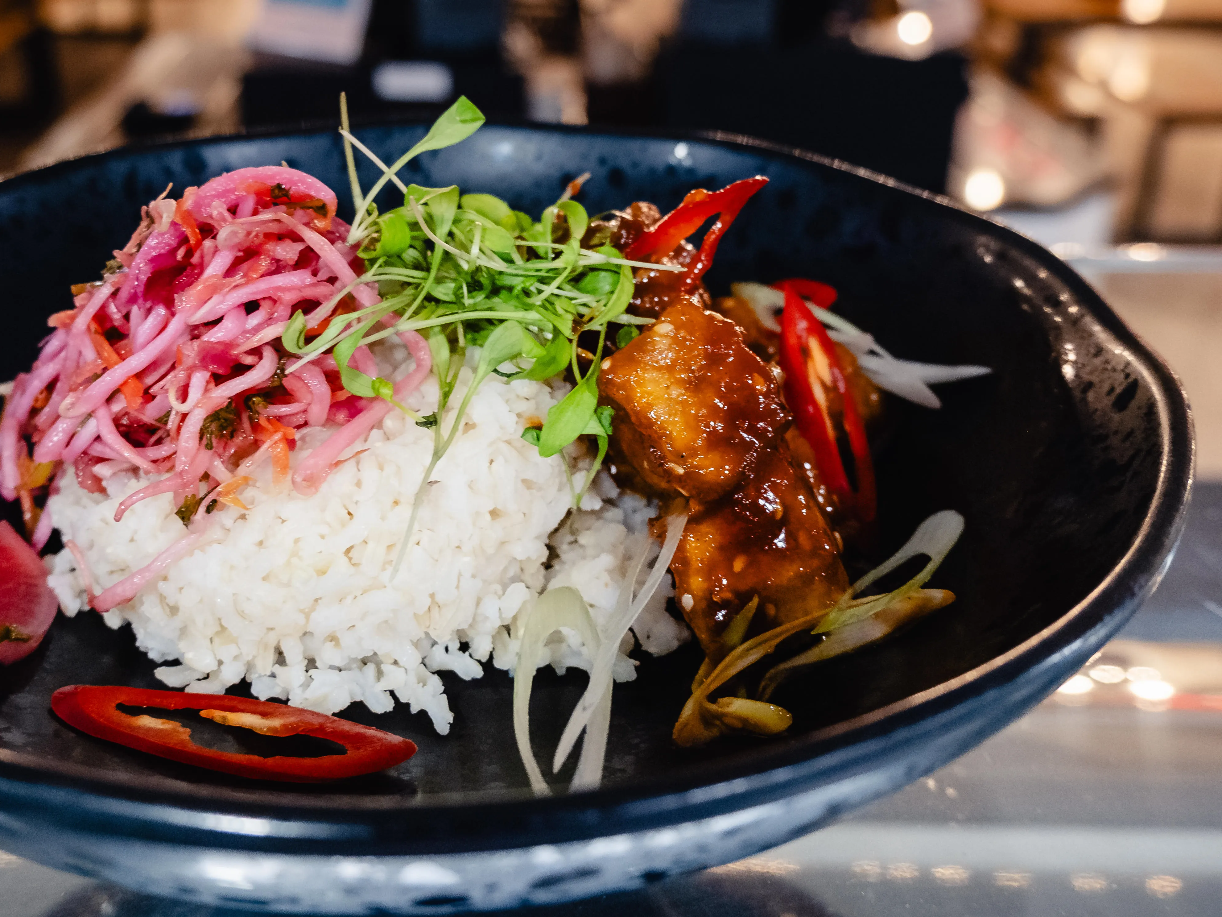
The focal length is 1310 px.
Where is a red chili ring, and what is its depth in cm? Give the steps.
Pixel: (231, 712)
Edges: (50, 706), (408, 757)
Span in the image = sqrt((408 - 50)^2 + (757 - 706)^2) = 362 px
Real span ≈ 5.1 cm
Depth = focal length * real span / span in the image = 1310 * 5.1 / 362 = 18.5 cm
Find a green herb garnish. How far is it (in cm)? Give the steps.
Pixel: (480, 292)
Edges: (354, 217), (610, 412)
Span in the image = sqrt((610 - 354)^2 + (412 - 217)^2) = 322 px
Real span ≈ 5.4 cm
Depth = focal length * real span / span in the image = 1310 * 5.4 / 322 = 22.0 cm
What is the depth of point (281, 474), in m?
0.21
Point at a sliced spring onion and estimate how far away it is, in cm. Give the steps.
Pixel: (833, 622)
Edges: (673, 738), (959, 533)
Span in the image = sqrt((959 - 673)^2 + (738 - 533)^2) = 352 px
Real span ≈ 5.1 cm
Depth = focal length * real span / span in the image = 1310 * 5.1 / 352 = 19.0 cm
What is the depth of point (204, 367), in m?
0.21
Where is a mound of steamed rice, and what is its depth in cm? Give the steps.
Pixel: (344, 559)
Edges: (57, 595), (656, 543)
Span in the image = sqrt((656 - 57)^2 + (595 - 543)^2) = 601 px
Real span ≈ 9.7 cm
Depth = focal length * real span / span in the image = 1310 * 9.7 / 601 = 21.1 cm
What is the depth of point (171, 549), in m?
0.21
